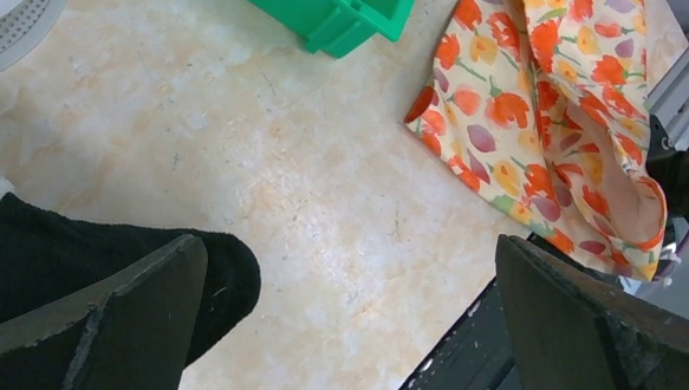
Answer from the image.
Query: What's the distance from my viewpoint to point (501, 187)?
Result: About 17.4 inches.
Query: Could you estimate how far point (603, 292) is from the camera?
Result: About 3.8 inches.
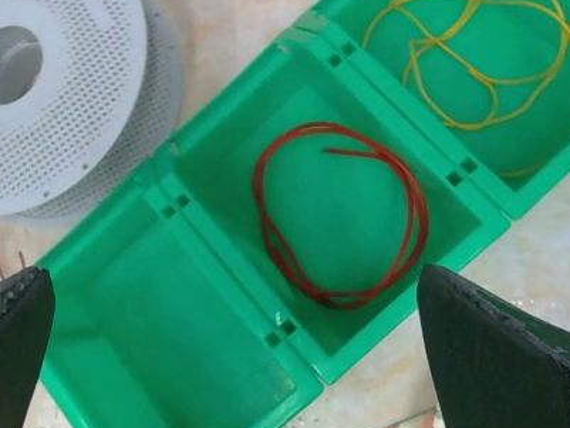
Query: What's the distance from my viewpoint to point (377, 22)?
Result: About 15.9 inches.
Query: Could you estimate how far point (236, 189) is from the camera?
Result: About 16.0 inches.
